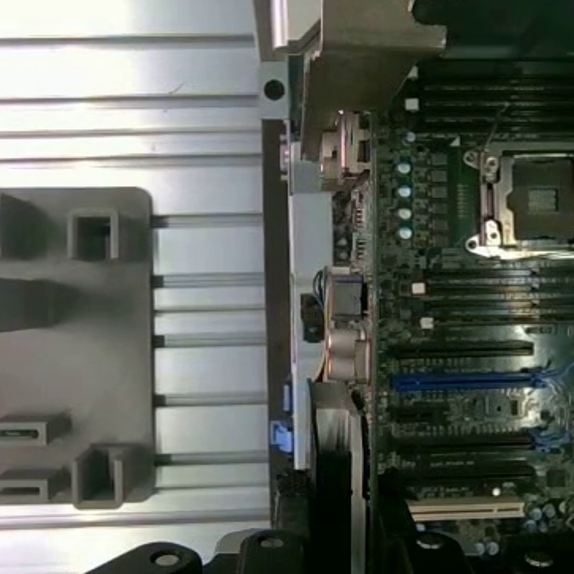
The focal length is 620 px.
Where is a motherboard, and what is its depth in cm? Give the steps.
Pixel: (557, 219)
Edges: (547, 532), (560, 72)
Size in the image = √((560 − 547)² + (532 − 72)²) = 460 px
True size ≈ 29.9 cm
Distance from the camera = focal length × true size / size in the image = 620 × 29.9 / 460 = 40.3 cm
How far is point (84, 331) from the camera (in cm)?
41.0
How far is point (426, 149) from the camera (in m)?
0.400
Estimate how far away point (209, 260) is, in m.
0.416
